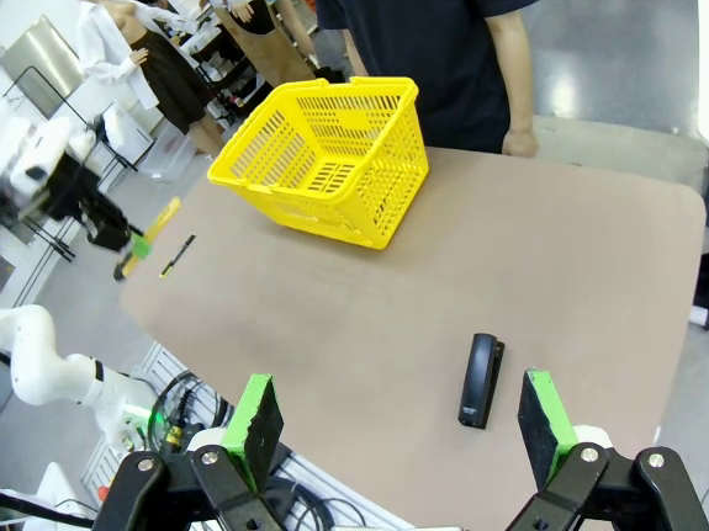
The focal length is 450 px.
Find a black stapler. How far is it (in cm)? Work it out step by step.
Pixel: (486, 355)
Endpoints: (471, 427), (490, 335)
Size in pixels = √((490 - 471)² + (427 - 335)²) = 94 px
Actual size ≈ 11.7 cm
Depth = focal length × actual size / size in pixels = 450 × 11.7 / 94 = 56.0 cm
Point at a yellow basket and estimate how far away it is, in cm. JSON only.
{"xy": [329, 158], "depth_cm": 94.5}
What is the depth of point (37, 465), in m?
2.118
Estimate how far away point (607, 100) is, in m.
1.984
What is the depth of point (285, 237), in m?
0.881
